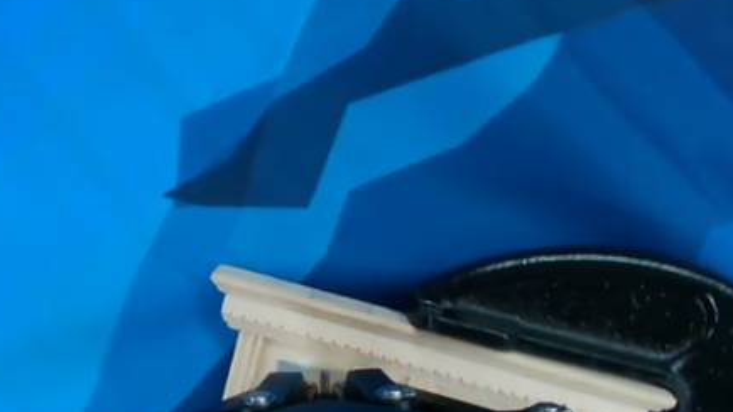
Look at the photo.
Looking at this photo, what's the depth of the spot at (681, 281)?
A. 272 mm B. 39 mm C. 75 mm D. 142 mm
A. 272 mm
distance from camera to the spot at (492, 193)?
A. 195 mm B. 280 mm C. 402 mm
B. 280 mm
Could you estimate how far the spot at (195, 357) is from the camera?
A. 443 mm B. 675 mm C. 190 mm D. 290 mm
D. 290 mm
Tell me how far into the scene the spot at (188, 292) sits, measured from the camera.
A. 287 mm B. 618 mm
A. 287 mm
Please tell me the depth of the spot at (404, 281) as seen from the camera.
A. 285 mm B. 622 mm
A. 285 mm
